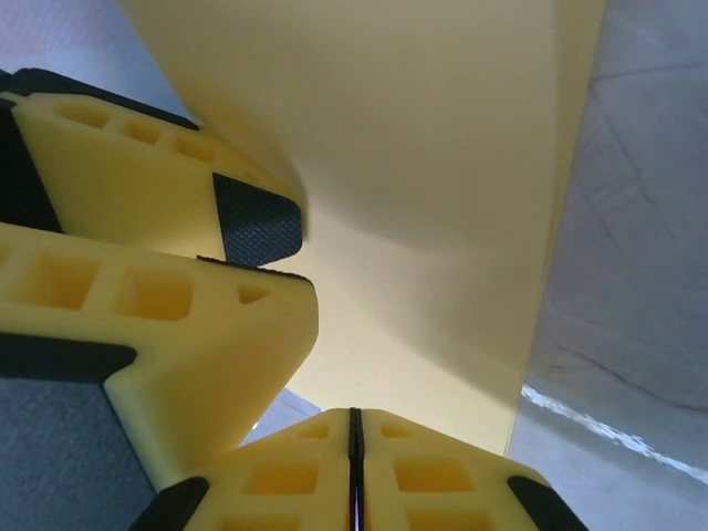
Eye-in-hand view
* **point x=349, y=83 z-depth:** 8.0 cm.
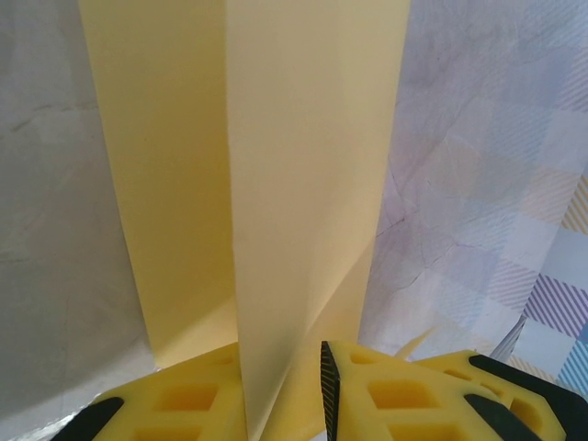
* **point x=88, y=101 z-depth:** 6.5 cm.
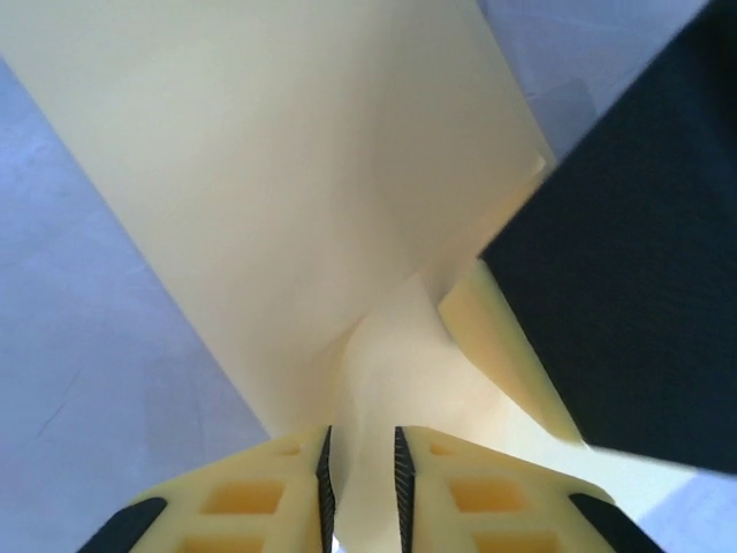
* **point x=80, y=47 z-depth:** 9.0 cm.
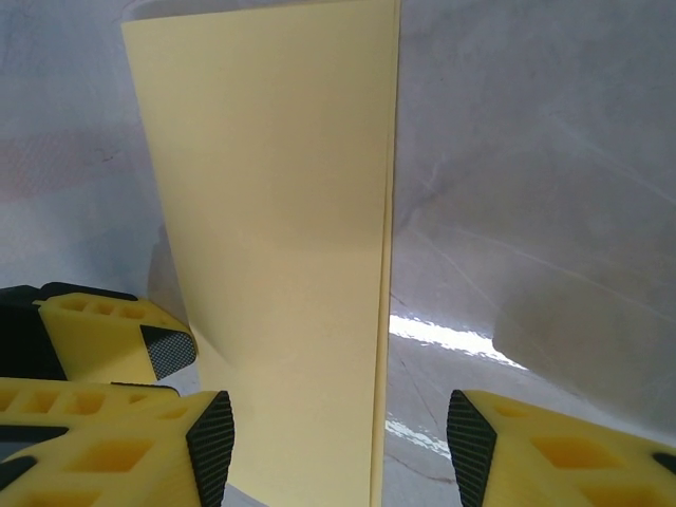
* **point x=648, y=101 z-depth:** 6.9 cm.
